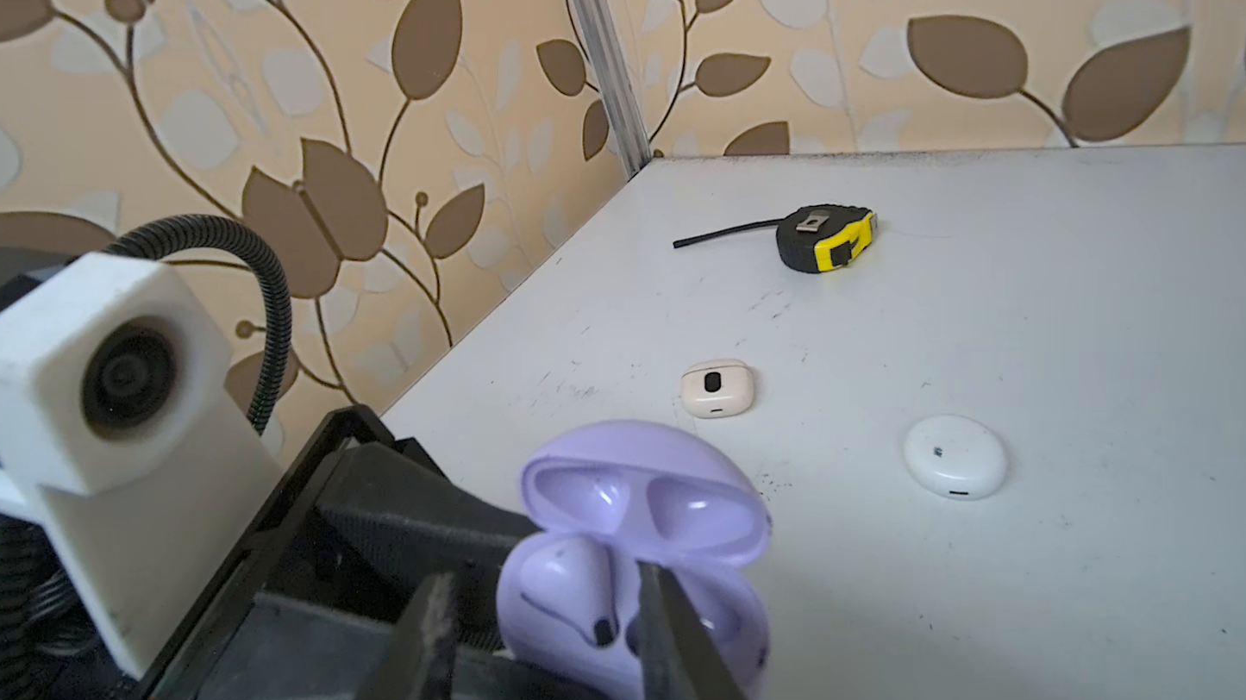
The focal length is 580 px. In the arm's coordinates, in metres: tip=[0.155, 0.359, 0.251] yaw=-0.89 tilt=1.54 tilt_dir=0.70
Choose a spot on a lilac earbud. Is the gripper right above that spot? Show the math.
Lilac earbud: pixel (569, 567)
Spot straight below the gripper: (591, 683)
Offset right in the picture ≈ 0.003 m
Offset up in the picture ≈ 0.009 m
Picture right, in the arm's axes = (cos(yaw), sin(yaw)) = (cos(-0.89), sin(-0.89)) = (0.629, -0.777)
Picture up, in the arm's axes = (-sin(yaw), cos(yaw)) = (0.777, 0.629)
Move = offset right × picture right + offset up × picture up = 0.003 × (0.629, -0.777) + 0.009 × (0.777, 0.629) = (0.009, 0.003) m
Goal = tip + move = (0.155, 0.359) + (0.009, 0.003) = (0.164, 0.362) m
Distance to move = √(0.009² + 0.003²) = 0.009 m
Lined up (within 0.02 m)? 0.009 < 0.02, so yes
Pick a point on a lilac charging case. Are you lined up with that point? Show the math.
Lilac charging case: pixel (633, 485)
Spot straight below the gripper: (591, 683)
Offset right in the picture ≈ 0.018 m
Offset up in the picture ≈ 0.019 m
Picture right, in the arm's axes = (cos(yaw), sin(yaw)) = (cos(-0.89), sin(-0.89)) = (0.629, -0.777)
Picture up, in the arm's axes = (-sin(yaw), cos(yaw)) = (0.777, 0.629)
Move = offset right × picture right + offset up × picture up = 0.018 × (0.629, -0.777) + 0.019 × (0.777, 0.629) = (0.026, -0.002) m
Goal = tip + move = (0.155, 0.359) + (0.026, -0.002) = (0.181, 0.357) m
Distance to move = √(0.026² + (-0.002)²) = 0.026 m
Lined up (within 0.02 m)? 0.026 ≥ 0.02, so no
